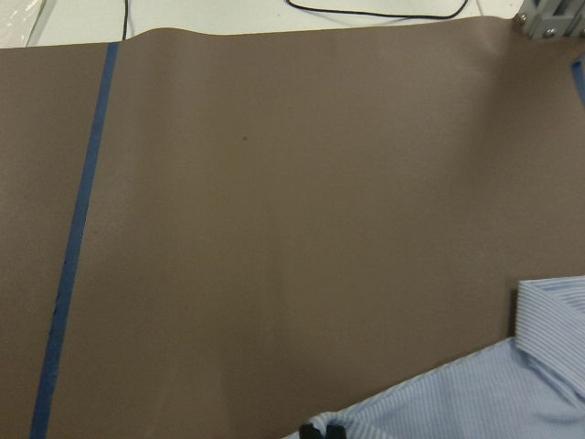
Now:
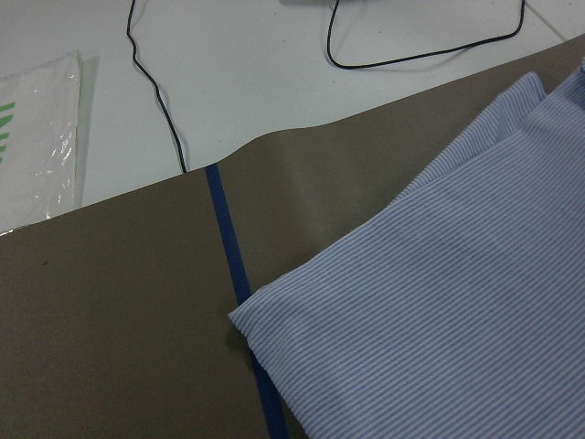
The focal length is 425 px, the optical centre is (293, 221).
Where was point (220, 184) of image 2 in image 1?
[114, 56]
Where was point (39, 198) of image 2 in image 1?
out of view
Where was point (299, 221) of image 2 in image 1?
[160, 100]
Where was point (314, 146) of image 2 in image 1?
[200, 47]
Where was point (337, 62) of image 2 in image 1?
[290, 1]
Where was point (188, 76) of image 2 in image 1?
out of view
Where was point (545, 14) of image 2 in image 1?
[485, 7]
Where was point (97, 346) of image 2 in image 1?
out of view
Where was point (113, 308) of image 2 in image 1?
out of view
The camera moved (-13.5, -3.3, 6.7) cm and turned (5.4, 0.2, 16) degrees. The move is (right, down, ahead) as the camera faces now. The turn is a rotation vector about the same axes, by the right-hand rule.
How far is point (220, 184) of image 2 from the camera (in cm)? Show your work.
Match in image 1: (114, 56)
Lens distortion: small
Without the rotation = (114, 56) rotated by (-5.4, -0.2, -16) degrees = (85, 154)
Disparity in x = 85 − 220 = -135 px
Pixels from centre = 85 − 293 = -208 px
Depth = (focal length × move right − pixels from centre × move ahead) / disparity = (425 × (-13.5) − (-208) × 6.7) / (-135) = (-5737.5 − (-1393.6)) / (-135) = -4343.9 / (-135) = 32.2 cm
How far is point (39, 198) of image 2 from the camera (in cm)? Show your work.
Match in image 1: out of view, so can't triangulate
Estimated depth ≈ 47.7 cm
